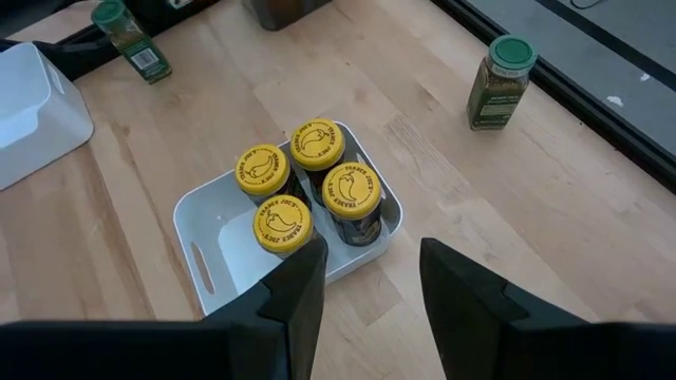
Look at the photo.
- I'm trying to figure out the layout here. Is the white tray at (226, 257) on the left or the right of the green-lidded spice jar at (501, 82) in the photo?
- left
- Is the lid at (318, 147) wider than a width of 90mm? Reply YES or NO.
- NO
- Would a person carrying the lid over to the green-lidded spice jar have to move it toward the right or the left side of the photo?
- right
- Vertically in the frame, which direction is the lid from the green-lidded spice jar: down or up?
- down
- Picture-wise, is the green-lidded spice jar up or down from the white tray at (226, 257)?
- up
